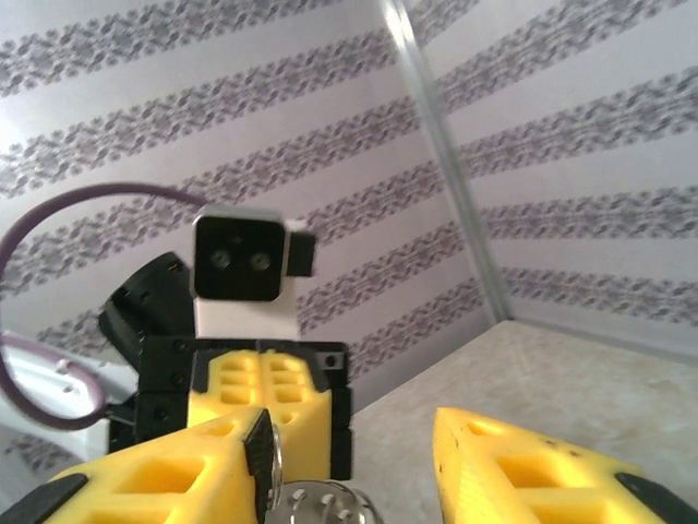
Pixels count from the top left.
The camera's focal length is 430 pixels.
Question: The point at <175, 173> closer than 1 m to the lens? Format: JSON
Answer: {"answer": true}

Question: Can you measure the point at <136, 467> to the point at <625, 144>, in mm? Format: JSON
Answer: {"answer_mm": 671}

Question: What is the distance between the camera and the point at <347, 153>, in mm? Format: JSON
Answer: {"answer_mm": 821}

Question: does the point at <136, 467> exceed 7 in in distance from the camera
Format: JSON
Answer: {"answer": false}

